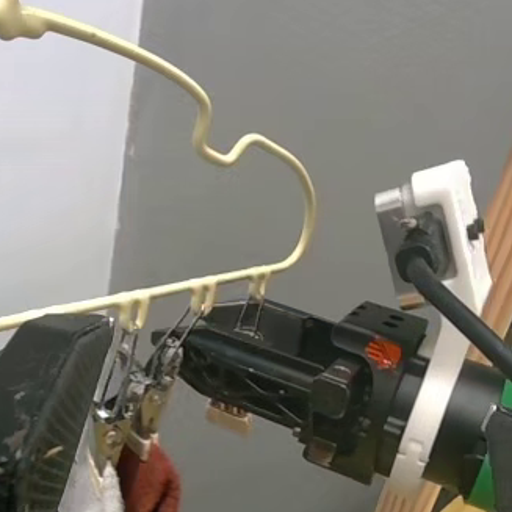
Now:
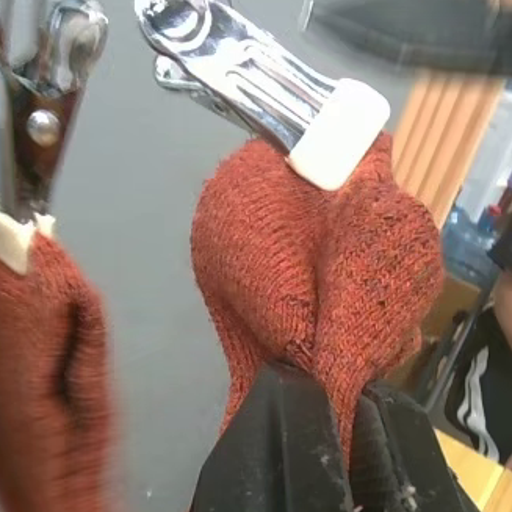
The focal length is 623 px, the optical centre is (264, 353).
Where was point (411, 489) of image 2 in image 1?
on the gripper
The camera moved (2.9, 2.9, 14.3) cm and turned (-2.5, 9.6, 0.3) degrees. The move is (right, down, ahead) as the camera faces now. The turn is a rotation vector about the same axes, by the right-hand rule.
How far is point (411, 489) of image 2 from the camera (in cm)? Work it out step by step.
Same point in image 1: it moves with the camera, so can't triangulate
Depth by eye ≈ 6.8 cm
